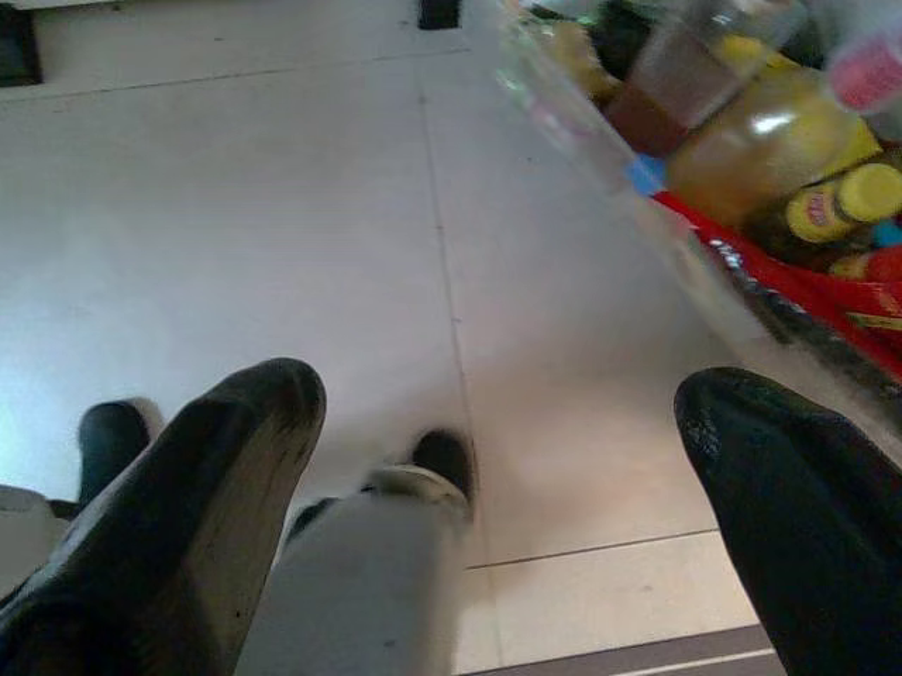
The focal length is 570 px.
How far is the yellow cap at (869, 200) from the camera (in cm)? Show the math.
Actual span ≈ 2.8 cm
Endpoints: (869, 164), (869, 221)
Span in pixels = 221 − 164 = 57 px
Distance from the camera = focal length × actual span ÷ span in pixels = 570 × 2.8 ÷ 57 = 28.0 cm
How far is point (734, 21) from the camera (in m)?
0.288
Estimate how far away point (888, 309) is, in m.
0.276
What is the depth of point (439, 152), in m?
0.648
